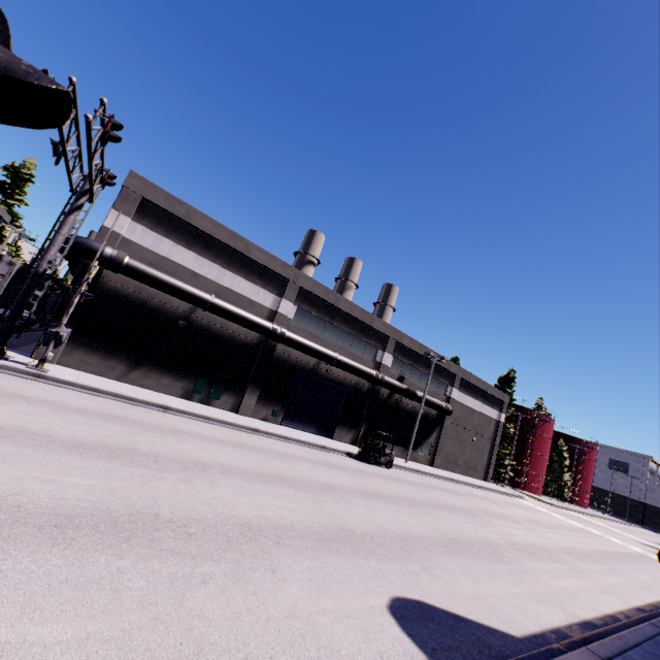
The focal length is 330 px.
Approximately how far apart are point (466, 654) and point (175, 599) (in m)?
4.49

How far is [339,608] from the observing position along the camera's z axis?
5.16m

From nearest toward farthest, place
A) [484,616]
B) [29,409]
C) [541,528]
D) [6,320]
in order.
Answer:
[484,616] < [29,409] < [6,320] < [541,528]

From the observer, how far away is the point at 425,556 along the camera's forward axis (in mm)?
8719

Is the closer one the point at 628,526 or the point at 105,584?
the point at 105,584

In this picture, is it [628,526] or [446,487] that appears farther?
[628,526]

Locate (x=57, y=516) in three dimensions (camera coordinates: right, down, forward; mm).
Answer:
(-4139, 2825, 5008)

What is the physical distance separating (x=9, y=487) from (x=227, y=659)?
178 inches

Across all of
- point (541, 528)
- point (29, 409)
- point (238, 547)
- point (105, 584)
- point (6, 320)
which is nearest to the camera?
point (105, 584)

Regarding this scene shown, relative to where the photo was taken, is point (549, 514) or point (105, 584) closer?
point (105, 584)

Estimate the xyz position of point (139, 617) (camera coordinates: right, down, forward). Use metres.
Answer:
(-2.14, 3.24, 3.72)

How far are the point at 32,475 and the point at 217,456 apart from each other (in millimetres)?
5830

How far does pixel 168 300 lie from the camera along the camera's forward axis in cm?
1952

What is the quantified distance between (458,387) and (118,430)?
33.0 metres

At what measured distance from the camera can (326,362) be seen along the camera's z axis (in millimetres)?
24703

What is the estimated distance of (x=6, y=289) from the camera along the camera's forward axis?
15.9 m

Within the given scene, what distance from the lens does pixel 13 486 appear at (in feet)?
17.7

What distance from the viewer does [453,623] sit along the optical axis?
5895 mm

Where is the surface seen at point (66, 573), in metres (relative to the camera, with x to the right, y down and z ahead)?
(-3.17, 2.93, 3.97)

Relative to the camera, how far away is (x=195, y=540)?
18.5 ft

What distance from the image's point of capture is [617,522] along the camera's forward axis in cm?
5559

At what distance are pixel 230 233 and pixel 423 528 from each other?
747 inches

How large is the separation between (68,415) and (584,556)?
75.8 feet
